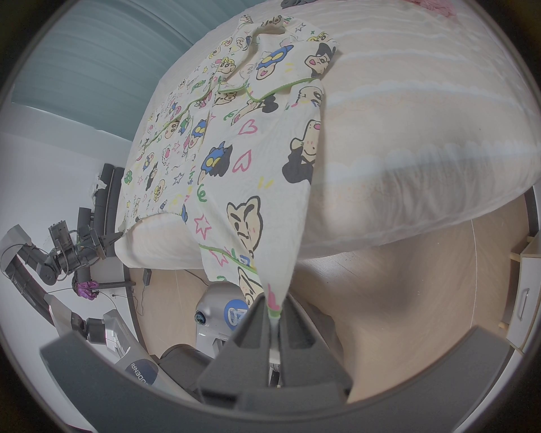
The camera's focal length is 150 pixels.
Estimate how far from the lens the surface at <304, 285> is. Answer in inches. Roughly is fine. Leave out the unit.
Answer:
19
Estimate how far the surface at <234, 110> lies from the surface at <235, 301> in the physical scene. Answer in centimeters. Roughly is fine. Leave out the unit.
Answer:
41
